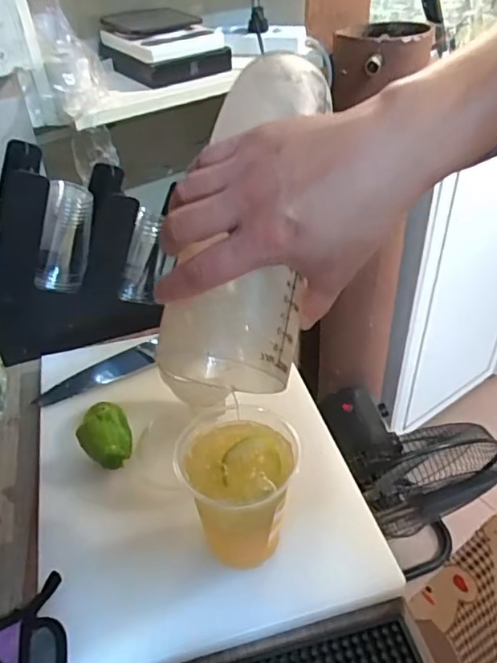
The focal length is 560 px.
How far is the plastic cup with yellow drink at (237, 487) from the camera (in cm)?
46.5
